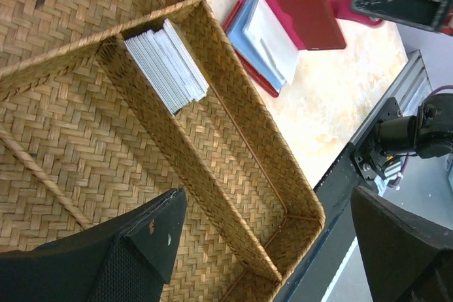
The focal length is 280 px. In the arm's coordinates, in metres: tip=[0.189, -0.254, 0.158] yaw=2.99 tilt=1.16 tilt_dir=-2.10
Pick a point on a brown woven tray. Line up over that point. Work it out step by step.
Brown woven tray: at (90, 150)
Spot straight below the gripper: (166, 195)
Offset right in the image ≈ -0.064 m
Offset up in the image ≈ 0.035 m
Image right, in the arm's axes = (cos(yaw), sin(yaw)) = (cos(2.99), sin(2.99)) = (-0.989, 0.151)
Image up, in the arm's axes = (-sin(yaw), cos(yaw)) = (-0.151, -0.989)
Move = offset right × image right + offset up × image up = -0.064 × (-0.989, 0.151) + 0.035 × (-0.151, -0.989) = (0.058, -0.044) m
New position = tip + move = (0.189, -0.254) + (0.058, -0.044) = (0.247, -0.298) m
Length of the move = √(0.058² + (-0.044)²) = 0.073 m
Lined up to begin with (within 0.02 m)? 0.073 ≥ 0.02, so no
